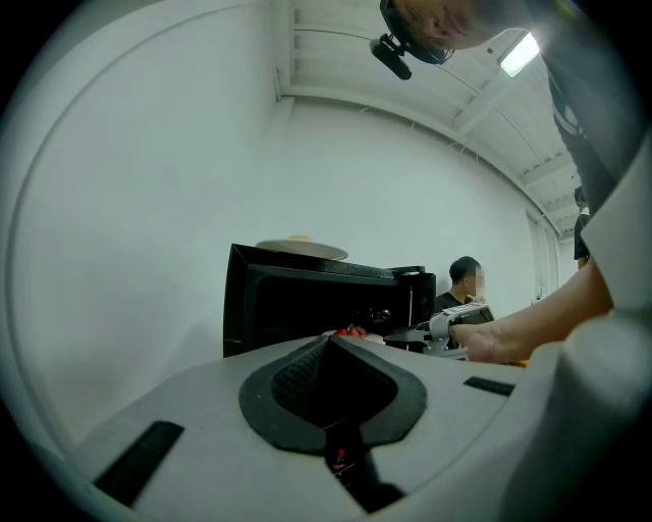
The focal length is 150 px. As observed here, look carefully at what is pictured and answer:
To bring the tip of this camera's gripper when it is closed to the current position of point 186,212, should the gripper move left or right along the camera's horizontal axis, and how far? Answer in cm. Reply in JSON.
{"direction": "left", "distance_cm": 52.6}

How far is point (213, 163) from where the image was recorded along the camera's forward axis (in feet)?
1.745

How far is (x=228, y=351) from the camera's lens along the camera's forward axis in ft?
0.456

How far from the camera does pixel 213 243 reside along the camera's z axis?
63.8 cm

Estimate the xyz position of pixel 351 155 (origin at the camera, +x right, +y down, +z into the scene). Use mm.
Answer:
(210, -872, 1117)

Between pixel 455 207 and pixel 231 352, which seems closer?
pixel 231 352

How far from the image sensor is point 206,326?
1.853ft

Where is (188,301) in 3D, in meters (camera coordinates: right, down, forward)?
(-0.535, 0.157, 0.472)

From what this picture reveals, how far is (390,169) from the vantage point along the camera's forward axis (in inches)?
45.33

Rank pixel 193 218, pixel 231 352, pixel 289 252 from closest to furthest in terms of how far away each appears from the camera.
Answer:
pixel 231 352 → pixel 289 252 → pixel 193 218

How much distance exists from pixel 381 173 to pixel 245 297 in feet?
4.441

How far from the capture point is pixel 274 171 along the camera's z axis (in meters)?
1.009

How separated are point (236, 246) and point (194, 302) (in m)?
0.583

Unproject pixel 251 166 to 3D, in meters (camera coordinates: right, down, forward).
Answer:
(-0.524, -0.656, 0.910)

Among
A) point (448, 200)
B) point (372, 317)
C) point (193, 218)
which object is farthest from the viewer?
point (448, 200)

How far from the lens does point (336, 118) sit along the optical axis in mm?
1145

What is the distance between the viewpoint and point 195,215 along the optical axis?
49.0 centimetres

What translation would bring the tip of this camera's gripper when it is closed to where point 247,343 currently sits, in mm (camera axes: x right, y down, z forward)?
(-97, 38, 39)

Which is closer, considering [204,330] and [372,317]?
[372,317]

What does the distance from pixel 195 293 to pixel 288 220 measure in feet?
2.267

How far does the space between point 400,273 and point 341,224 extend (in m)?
0.774

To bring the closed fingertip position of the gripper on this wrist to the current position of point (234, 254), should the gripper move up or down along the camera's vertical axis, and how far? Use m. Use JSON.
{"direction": "up", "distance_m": 0.061}

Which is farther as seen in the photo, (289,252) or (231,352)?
(289,252)

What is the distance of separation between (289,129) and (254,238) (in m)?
0.996

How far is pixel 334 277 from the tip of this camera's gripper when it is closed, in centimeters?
12.2

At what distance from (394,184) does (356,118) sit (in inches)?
31.51

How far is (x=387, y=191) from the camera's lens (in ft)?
3.690
